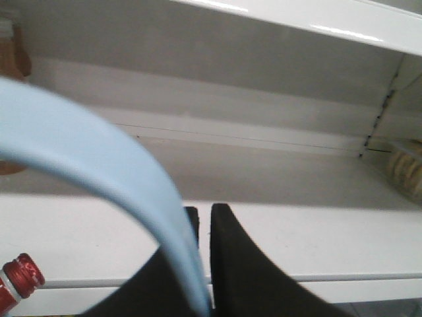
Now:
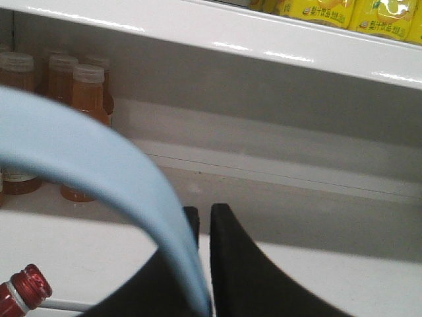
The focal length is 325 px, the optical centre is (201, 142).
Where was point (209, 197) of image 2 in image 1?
hidden
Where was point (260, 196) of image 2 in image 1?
[200, 157]
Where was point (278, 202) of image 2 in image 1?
[218, 161]
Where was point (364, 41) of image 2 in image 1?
out of view
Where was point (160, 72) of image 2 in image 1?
[84, 26]
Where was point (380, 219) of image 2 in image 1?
[311, 171]
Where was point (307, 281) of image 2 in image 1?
hidden
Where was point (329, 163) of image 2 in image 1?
[265, 121]
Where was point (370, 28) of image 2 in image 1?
out of view
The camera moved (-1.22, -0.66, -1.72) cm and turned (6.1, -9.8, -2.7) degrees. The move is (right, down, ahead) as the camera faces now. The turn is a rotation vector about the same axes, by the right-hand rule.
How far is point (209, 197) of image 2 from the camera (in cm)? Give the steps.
In image 1: hidden, so can't triangulate
Depth by eye: about 55.0 cm
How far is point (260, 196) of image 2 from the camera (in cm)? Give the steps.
In image 1: (200, 157)
Lens distortion: small
Corrected for the turn = (200, 157) rotated by (-6.1, 9.8, 2.7) degrees = (255, 194)
Disparity in x = 255 - 260 = -5 px, too small to triangulate
Depth by eye: about 59.5 cm
